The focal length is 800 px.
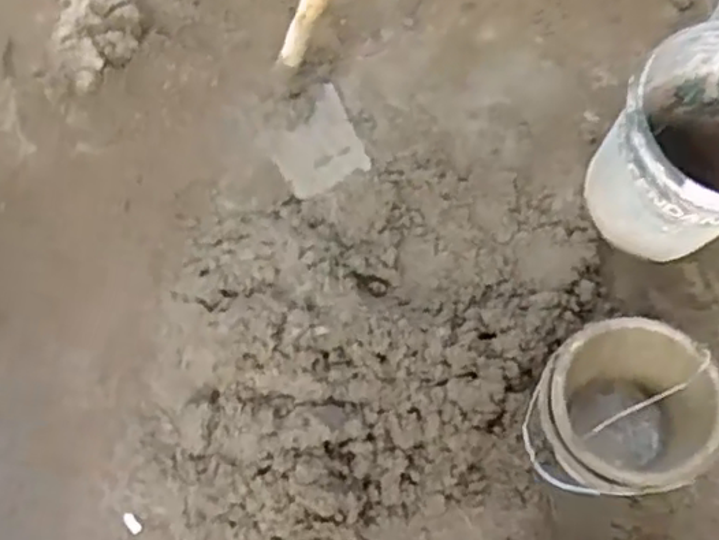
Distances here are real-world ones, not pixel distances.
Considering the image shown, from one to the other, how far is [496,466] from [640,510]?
253 mm

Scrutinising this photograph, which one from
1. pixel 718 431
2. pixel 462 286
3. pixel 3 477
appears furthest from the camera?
pixel 462 286

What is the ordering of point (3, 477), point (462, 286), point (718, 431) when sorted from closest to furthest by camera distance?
point (718, 431)
point (3, 477)
point (462, 286)

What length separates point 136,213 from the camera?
4.612 ft

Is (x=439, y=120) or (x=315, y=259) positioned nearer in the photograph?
(x=315, y=259)

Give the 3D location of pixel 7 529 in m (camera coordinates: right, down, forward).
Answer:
(-0.525, 0.389, 1.224)

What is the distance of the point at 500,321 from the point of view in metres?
1.34

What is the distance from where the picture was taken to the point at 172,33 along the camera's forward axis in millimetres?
1558

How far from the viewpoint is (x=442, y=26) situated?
161.6 cm

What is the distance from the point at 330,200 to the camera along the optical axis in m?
1.47

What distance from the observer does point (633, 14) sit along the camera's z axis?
1.57 metres

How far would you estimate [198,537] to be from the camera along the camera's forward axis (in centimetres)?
123.5

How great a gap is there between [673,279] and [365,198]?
59.2 centimetres

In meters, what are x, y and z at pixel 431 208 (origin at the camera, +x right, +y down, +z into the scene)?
(0.132, -0.112, 1.450)

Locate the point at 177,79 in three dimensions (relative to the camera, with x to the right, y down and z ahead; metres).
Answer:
(-0.332, -0.348, 1.484)

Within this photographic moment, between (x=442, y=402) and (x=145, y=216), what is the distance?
1.982 ft

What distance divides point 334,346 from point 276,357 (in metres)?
0.10

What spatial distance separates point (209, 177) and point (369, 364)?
17.92 inches

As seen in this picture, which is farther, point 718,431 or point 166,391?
point 166,391

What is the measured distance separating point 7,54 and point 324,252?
2.135 ft

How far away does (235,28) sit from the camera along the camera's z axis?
1565 millimetres

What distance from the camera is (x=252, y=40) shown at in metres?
1.51
